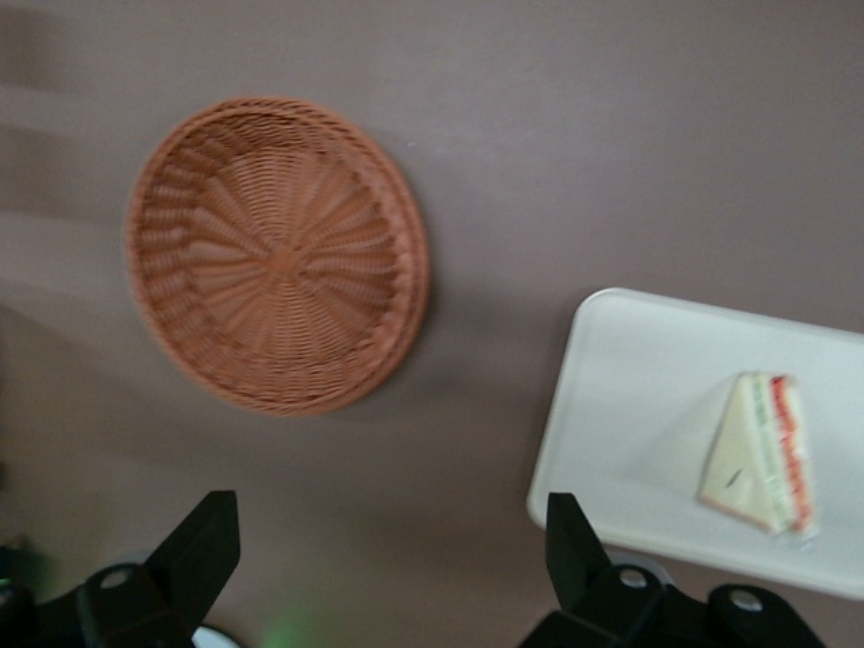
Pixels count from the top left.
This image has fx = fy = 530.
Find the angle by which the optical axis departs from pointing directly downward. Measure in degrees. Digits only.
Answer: 15
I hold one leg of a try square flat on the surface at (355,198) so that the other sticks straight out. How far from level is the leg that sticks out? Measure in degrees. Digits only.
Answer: 89
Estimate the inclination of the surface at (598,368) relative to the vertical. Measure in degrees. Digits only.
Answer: 89
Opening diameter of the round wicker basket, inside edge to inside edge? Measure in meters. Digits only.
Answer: 0.274
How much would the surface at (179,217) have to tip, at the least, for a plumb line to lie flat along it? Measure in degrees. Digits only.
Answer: 34
